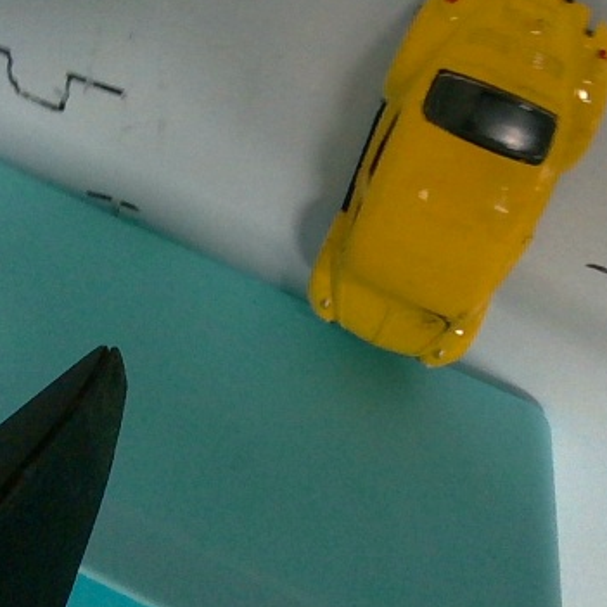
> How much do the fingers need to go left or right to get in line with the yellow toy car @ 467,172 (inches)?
right: 0.8
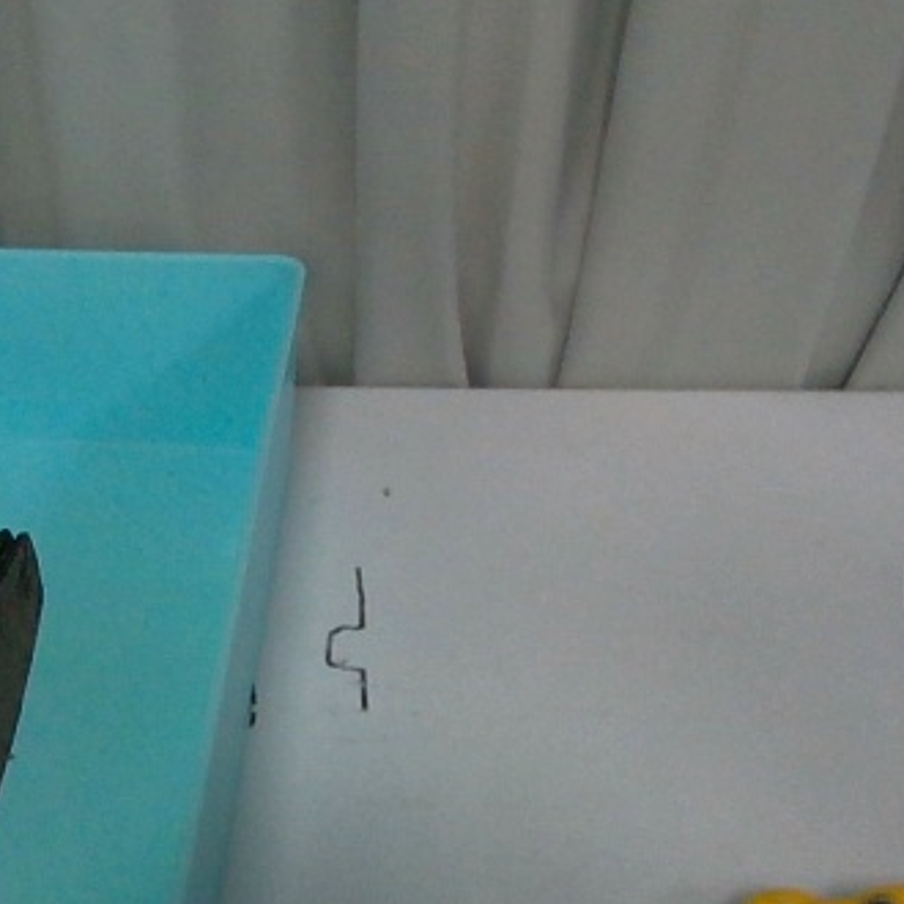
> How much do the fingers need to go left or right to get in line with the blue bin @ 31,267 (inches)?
left: 6.0
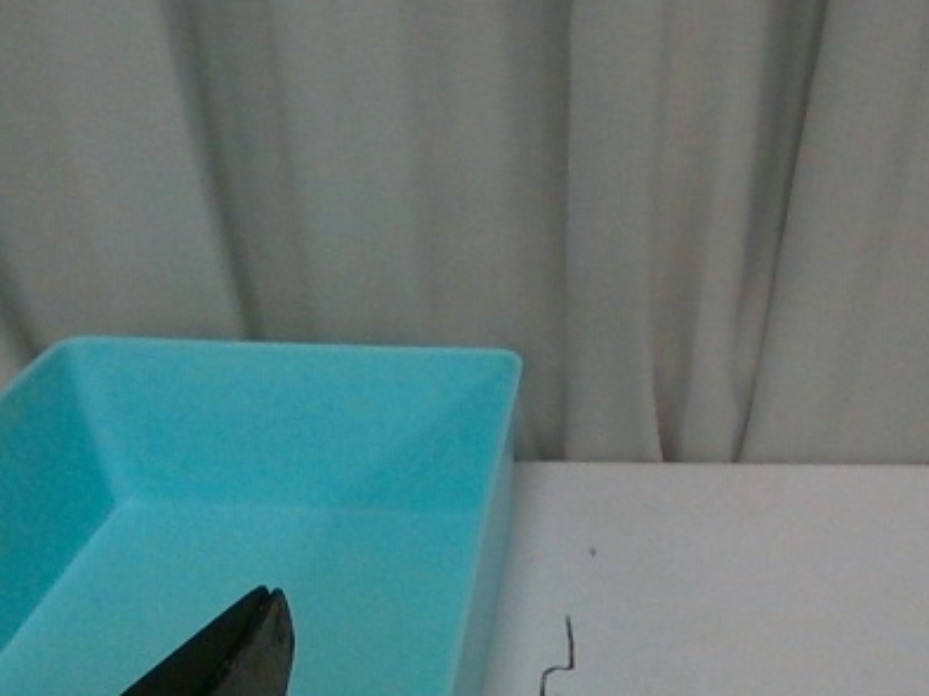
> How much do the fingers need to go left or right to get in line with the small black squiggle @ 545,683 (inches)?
left: 0.8
